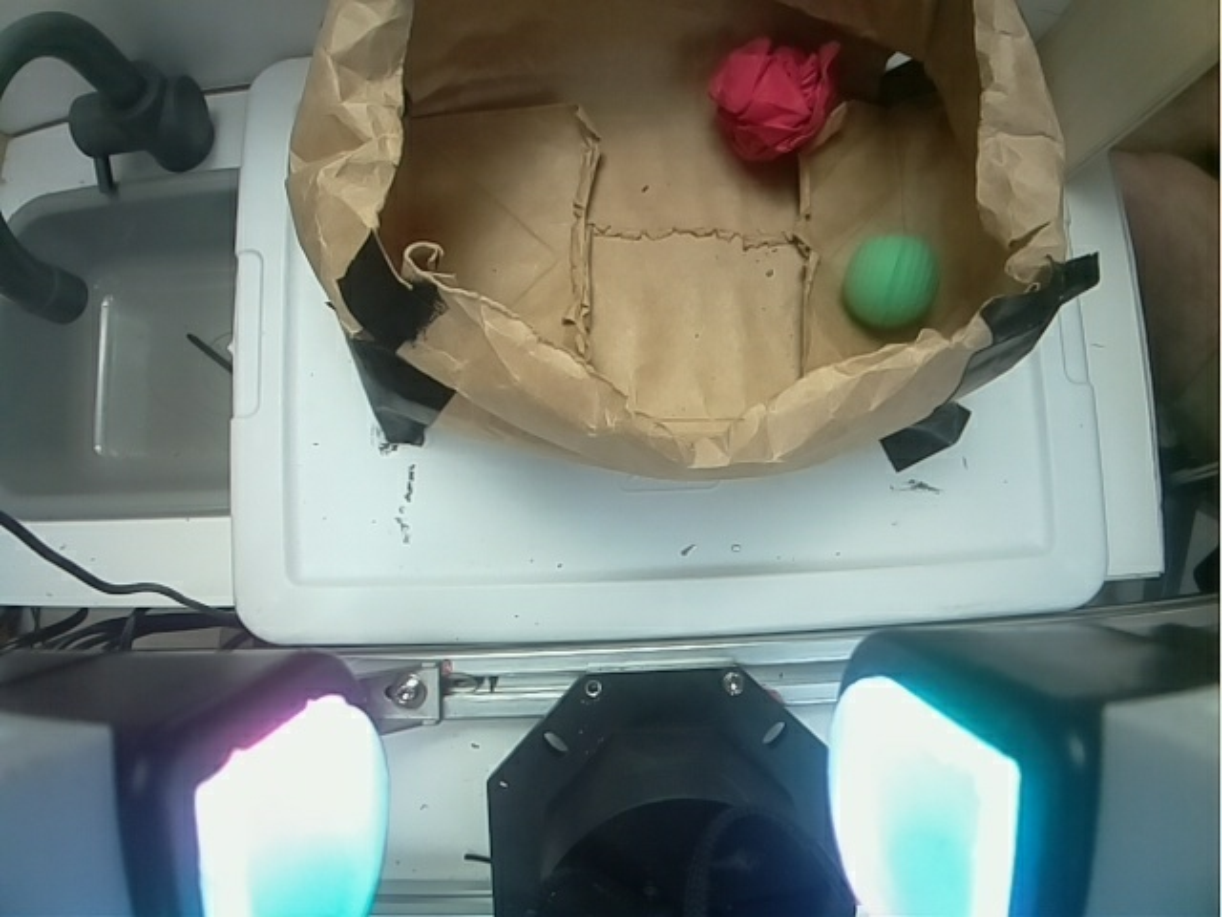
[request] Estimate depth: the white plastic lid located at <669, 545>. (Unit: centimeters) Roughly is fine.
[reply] I'd estimate 30 cm.
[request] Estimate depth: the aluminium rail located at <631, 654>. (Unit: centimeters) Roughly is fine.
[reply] I'd estimate 30 cm.
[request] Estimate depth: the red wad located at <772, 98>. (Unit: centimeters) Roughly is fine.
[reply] I'd estimate 25 cm.
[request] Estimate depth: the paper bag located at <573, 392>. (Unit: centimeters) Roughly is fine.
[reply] I'd estimate 19 cm.
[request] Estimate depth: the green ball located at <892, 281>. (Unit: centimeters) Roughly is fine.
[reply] I'd estimate 28 cm.
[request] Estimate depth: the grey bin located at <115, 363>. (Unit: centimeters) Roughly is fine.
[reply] I'd estimate 33 cm.
